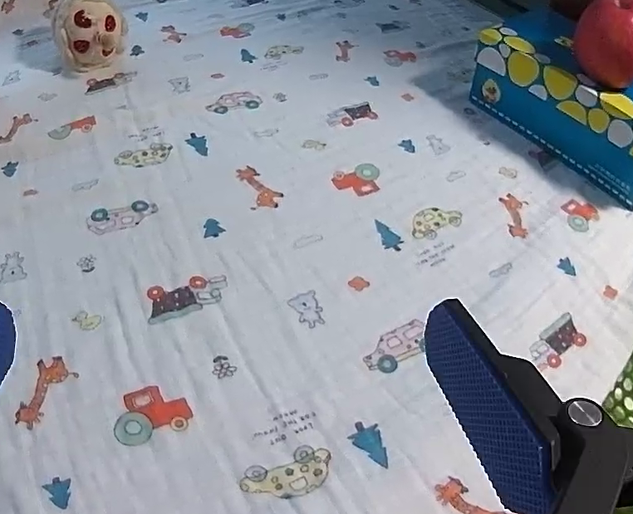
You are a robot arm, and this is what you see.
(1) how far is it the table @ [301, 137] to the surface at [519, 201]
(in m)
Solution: 0.205 metres.
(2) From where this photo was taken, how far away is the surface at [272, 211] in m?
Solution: 0.388 metres.
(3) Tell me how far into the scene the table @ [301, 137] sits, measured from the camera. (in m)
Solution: 0.450 metres.
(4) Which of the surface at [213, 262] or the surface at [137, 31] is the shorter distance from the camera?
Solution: The surface at [213, 262].
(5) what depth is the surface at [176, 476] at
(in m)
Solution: 0.252 metres.
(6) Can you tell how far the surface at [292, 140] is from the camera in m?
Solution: 0.445 metres.
